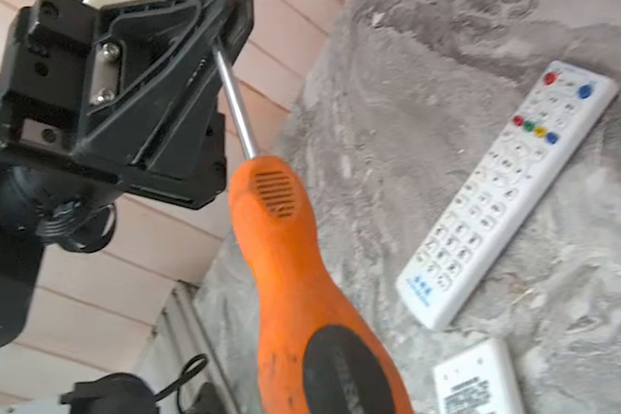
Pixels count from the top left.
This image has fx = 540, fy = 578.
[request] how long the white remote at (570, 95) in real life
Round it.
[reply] My estimate is 0.18 metres.
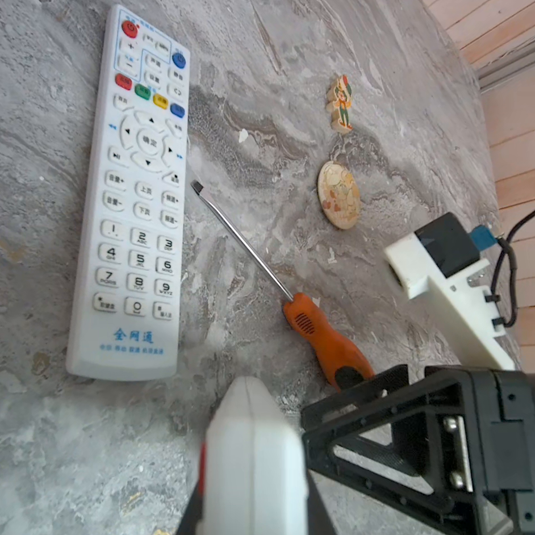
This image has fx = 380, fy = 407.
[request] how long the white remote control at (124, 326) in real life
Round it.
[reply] My estimate is 0.18 metres.
